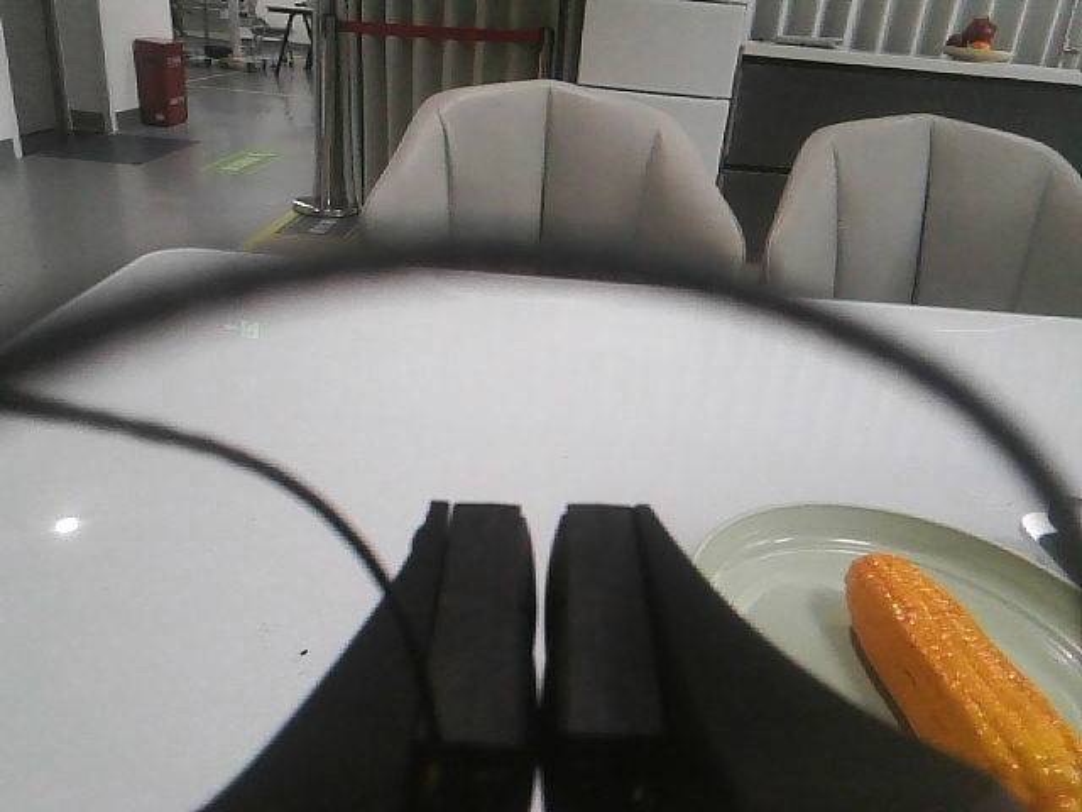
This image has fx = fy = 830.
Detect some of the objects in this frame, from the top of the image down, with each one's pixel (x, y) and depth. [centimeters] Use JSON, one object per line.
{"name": "beige chair", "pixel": [541, 161], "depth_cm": 113.6}
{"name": "beige chair", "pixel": [935, 210], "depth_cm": 115.6}
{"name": "light green plate", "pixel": [781, 569], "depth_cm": 41.5}

